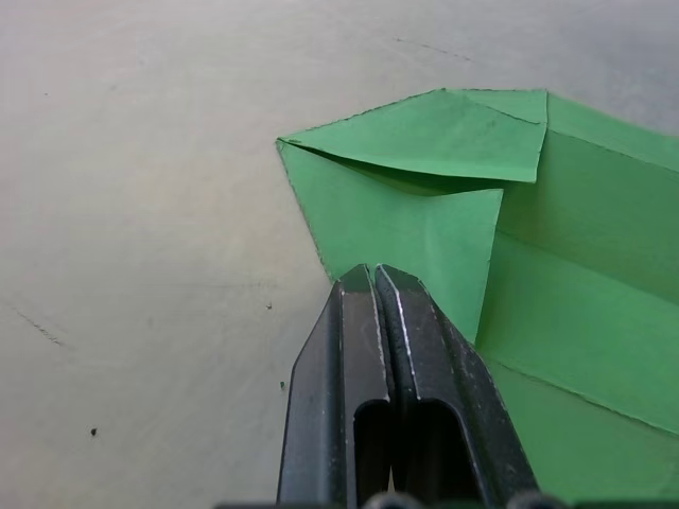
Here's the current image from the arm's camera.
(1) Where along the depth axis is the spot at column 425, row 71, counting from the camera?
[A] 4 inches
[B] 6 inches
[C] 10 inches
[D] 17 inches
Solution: [B]
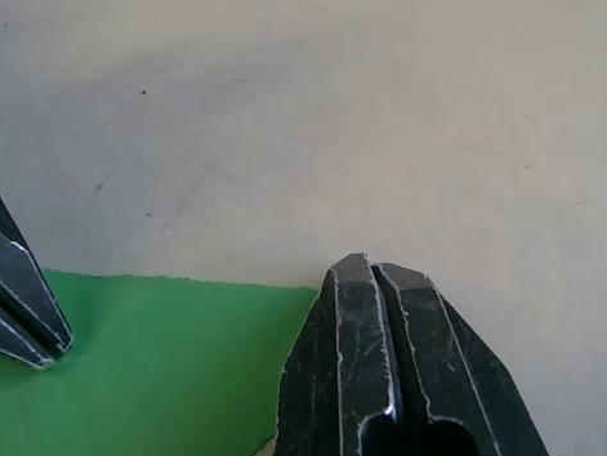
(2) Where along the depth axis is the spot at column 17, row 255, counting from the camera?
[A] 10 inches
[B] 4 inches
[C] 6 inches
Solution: [B]
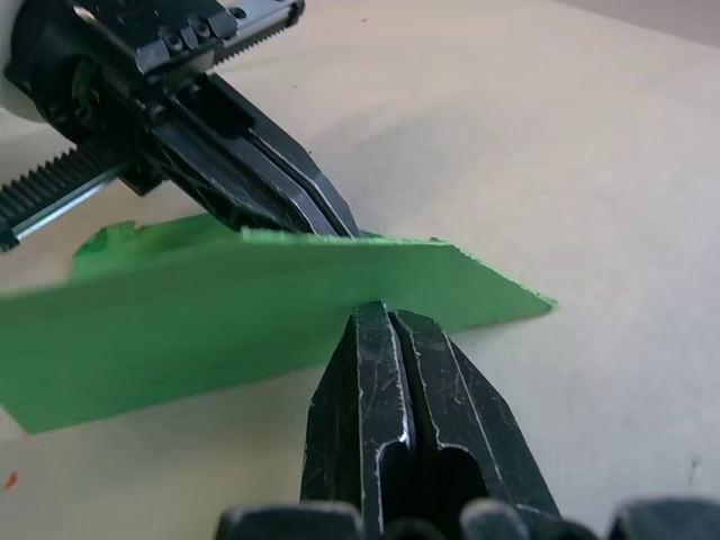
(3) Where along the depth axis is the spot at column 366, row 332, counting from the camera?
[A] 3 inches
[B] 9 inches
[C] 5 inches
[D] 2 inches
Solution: [A]
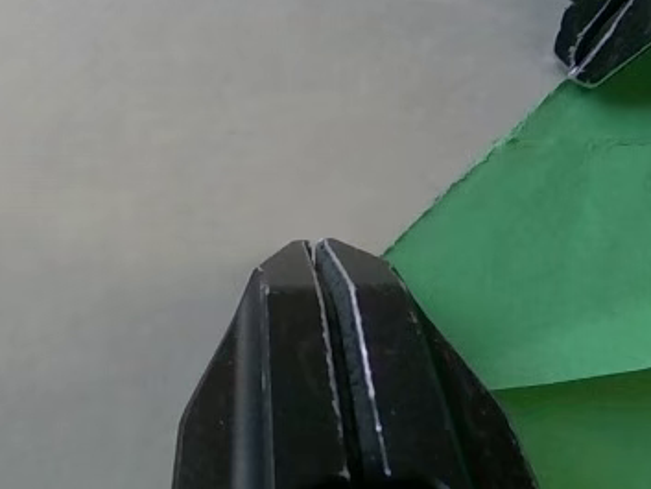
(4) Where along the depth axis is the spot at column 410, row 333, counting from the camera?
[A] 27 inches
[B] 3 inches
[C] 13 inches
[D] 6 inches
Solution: [B]
